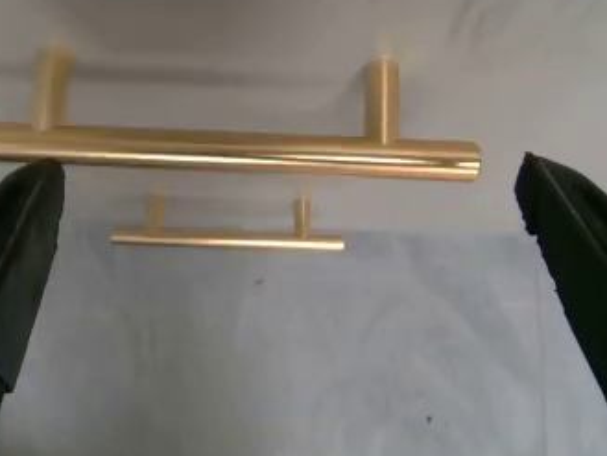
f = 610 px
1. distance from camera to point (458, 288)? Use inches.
23.6
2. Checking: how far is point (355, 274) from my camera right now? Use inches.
23.4
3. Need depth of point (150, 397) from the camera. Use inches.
21.9
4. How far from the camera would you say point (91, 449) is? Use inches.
21.5
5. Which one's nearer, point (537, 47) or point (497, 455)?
point (537, 47)
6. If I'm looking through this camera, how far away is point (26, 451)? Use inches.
21.7
